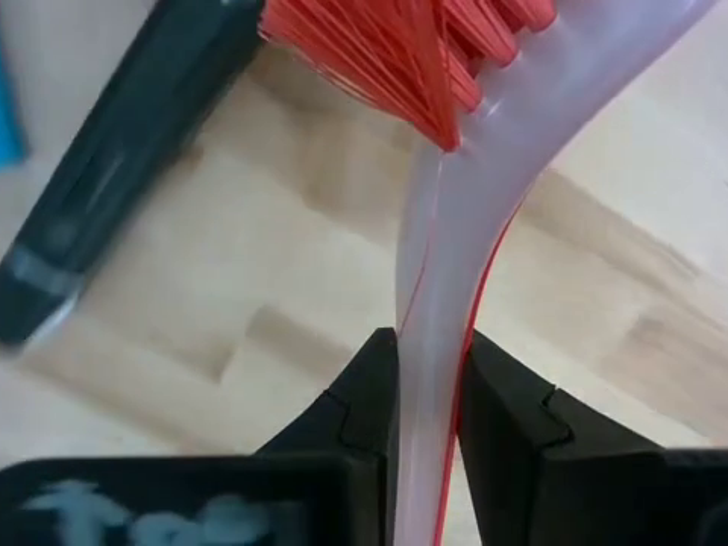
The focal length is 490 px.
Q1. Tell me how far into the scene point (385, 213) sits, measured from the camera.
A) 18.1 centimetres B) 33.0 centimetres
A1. A

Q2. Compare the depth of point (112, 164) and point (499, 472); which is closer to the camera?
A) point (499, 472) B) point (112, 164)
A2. A

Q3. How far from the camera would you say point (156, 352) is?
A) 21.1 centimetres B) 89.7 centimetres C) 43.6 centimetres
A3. A

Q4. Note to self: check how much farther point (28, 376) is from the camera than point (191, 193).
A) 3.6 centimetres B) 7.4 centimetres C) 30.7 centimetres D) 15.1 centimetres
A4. A

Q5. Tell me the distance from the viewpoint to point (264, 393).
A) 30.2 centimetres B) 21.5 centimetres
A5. B

